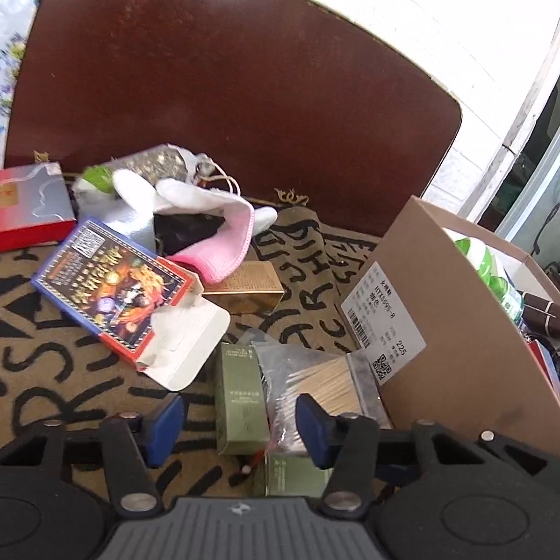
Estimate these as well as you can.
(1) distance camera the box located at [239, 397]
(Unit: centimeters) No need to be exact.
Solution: 18 centimeters
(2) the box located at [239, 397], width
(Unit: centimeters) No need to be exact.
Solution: 3 centimeters
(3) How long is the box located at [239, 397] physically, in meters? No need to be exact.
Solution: 0.06 meters
